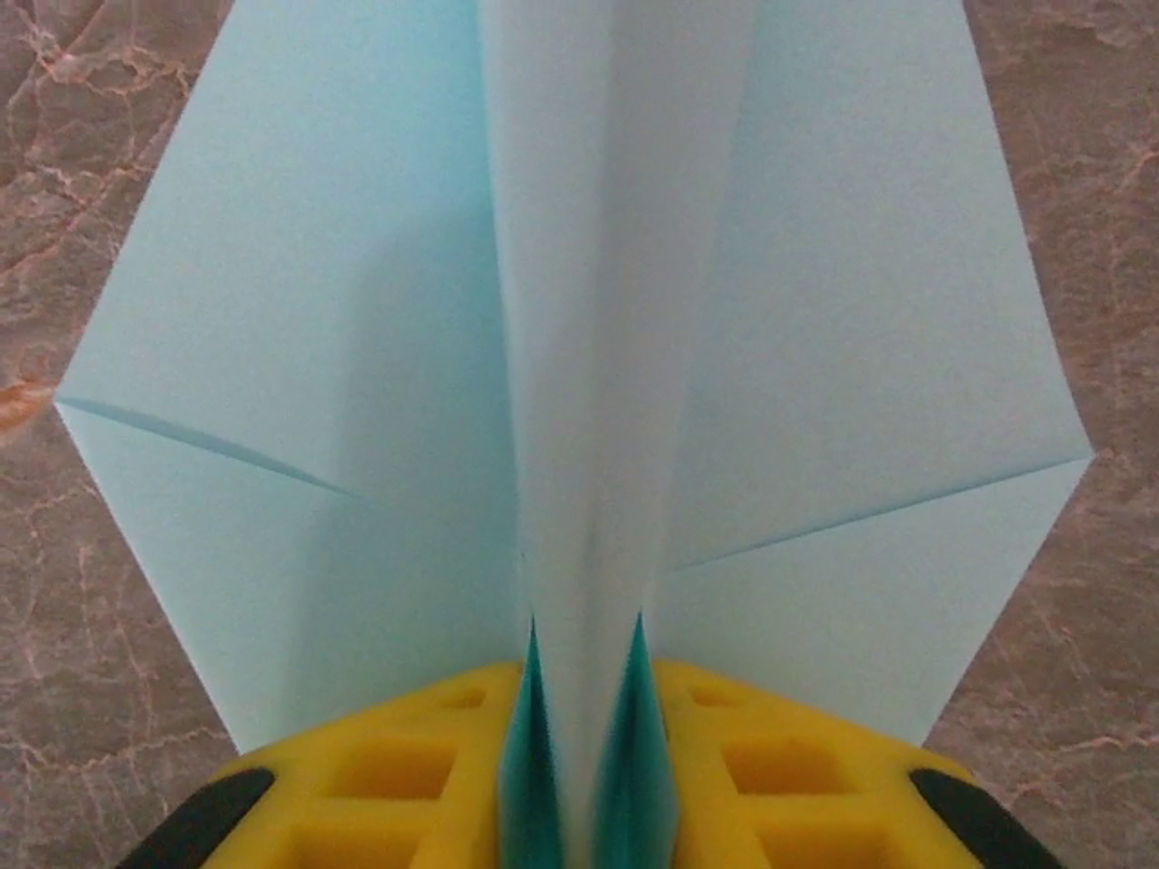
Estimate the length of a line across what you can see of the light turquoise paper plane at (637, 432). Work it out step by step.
Physical span ≈ 13.8 cm
Edge pixels: (71, 432), (1082, 432)
Span in the image = 1082 − 71 = 1011 px
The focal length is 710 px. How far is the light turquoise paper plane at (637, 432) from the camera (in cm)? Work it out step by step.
Distance = focal length × physical span / span in the image = 710 × 13.8 / 1011 = 9.7 cm
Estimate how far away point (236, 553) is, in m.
0.097
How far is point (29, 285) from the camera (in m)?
0.102
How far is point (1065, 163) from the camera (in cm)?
9.2
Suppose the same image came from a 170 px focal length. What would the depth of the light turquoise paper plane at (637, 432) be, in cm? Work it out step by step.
Distance = focal length × physical span / span in the image = 170 × 13.8 / 1011 = 2.3 cm
